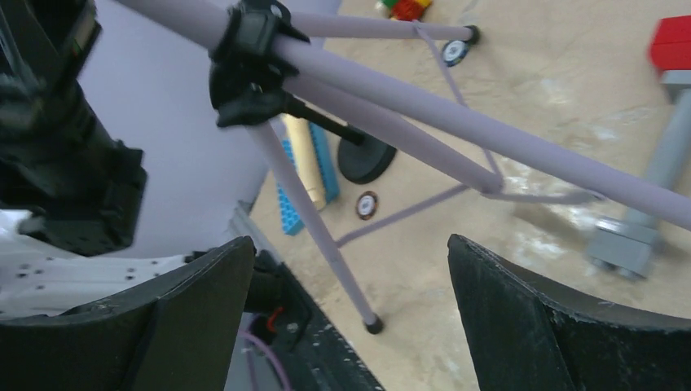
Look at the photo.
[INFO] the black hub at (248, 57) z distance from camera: 155 millimetres
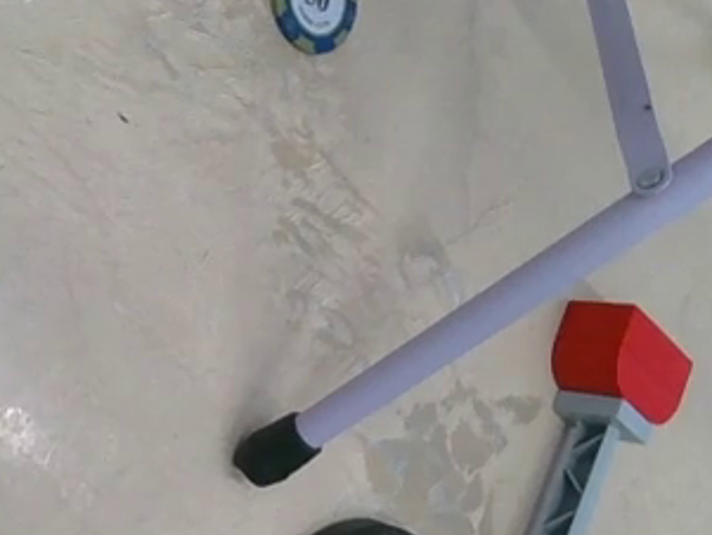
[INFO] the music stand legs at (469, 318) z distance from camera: 332 millimetres
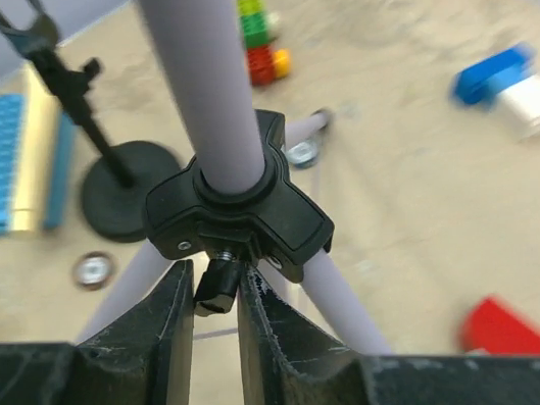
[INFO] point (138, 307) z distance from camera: 97 millimetres
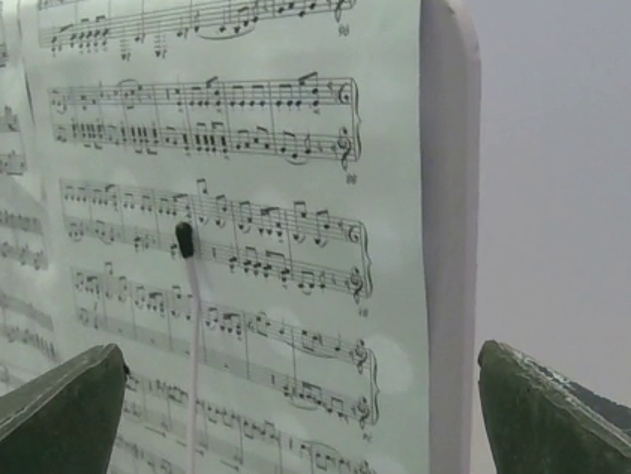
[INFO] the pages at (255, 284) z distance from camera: 227 millimetres
